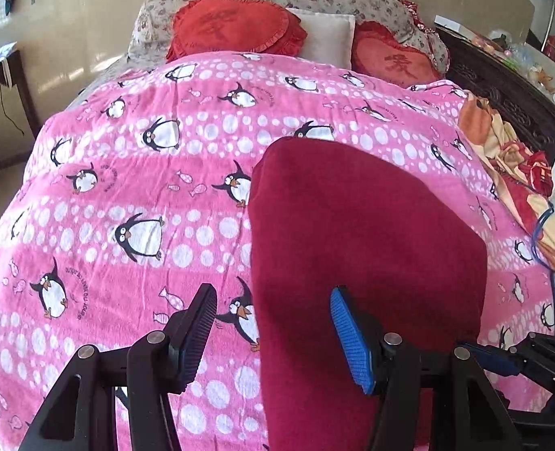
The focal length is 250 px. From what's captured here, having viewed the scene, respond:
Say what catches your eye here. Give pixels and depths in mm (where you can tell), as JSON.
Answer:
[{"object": "orange patterned quilt", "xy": [519, 177]}, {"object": "pink penguin blanket", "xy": [134, 209], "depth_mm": 226}, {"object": "white pillow", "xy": [323, 37], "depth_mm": 623}, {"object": "dark red fleece garment", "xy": [365, 258], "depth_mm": 147}]

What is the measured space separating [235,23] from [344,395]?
0.809 m

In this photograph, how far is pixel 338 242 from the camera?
152mm

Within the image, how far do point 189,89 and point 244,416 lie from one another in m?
0.382

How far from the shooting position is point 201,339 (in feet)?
0.293

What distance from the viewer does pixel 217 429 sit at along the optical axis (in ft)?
0.434

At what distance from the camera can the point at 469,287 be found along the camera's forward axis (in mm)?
144

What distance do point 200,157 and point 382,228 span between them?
213 millimetres

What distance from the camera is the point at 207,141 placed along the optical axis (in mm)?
279

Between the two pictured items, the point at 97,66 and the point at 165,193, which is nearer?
the point at 165,193

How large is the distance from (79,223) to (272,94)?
290 mm

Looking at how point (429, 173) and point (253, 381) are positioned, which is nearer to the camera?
point (253, 381)

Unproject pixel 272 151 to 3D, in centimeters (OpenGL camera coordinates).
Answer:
(-0.4, 5.9, -19.3)

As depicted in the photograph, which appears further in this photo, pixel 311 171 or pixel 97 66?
pixel 97 66

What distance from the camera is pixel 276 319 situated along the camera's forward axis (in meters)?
0.130

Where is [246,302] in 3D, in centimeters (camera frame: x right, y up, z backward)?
(-2.5, -6.2, -19.4)

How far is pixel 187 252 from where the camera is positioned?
214 mm

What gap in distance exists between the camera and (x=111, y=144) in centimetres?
26.4
